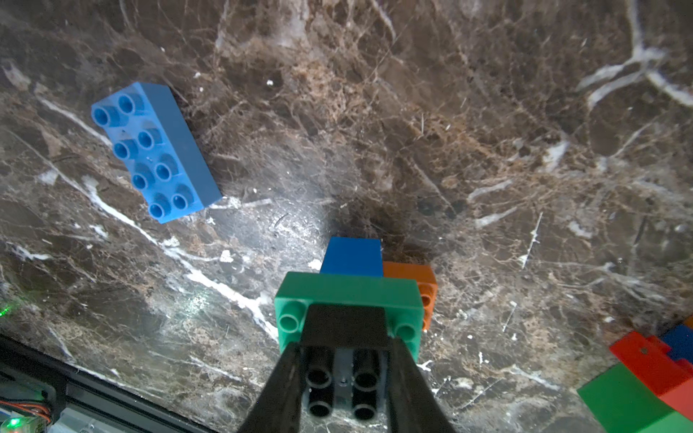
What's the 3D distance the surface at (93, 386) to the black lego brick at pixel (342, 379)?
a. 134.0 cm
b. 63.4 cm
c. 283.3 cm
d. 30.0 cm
d
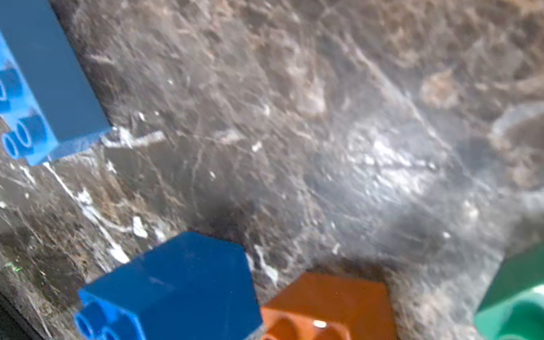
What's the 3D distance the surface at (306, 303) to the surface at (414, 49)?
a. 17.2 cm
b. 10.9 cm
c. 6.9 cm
c
